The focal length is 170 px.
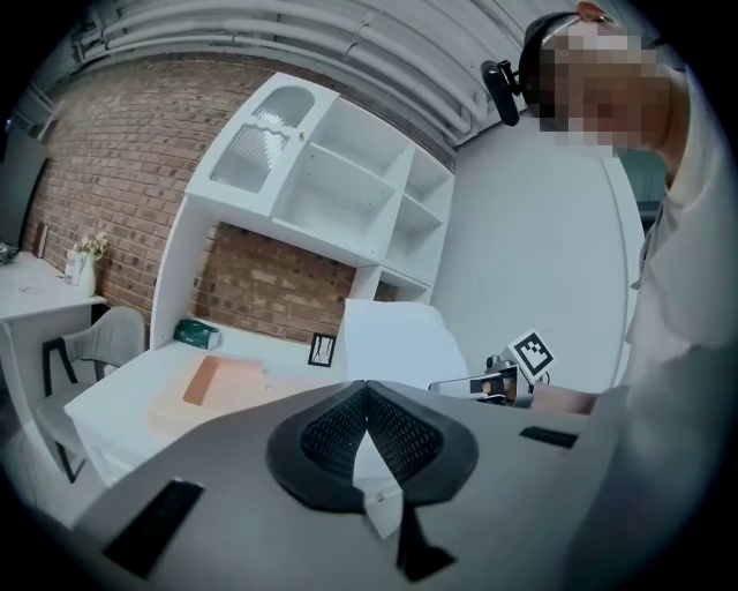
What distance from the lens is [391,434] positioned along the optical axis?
0.079 metres

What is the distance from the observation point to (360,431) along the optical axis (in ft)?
0.313

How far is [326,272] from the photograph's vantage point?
0.871 metres

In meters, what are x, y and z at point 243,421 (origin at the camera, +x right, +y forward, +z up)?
(-0.050, 0.054, -0.052)

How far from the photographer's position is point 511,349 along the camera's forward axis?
0.197 m

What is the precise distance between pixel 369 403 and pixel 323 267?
0.820m

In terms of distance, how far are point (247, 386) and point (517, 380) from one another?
64.4 cm

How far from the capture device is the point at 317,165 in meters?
0.600

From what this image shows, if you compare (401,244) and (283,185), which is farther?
(401,244)

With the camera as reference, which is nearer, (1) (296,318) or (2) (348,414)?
(2) (348,414)

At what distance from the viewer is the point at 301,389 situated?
539 millimetres

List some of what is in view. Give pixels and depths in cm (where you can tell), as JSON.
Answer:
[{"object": "folder", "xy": [218, 381], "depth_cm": 39.4}, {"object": "sheet", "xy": [398, 339]}]

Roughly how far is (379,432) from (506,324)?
962mm

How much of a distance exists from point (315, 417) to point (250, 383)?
0.567m

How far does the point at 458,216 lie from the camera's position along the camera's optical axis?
114.7 centimetres

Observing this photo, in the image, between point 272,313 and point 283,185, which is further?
point 272,313

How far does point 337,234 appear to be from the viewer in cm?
80.2

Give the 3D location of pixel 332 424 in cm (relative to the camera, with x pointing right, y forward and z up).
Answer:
(-1.6, 7.2, -6.2)
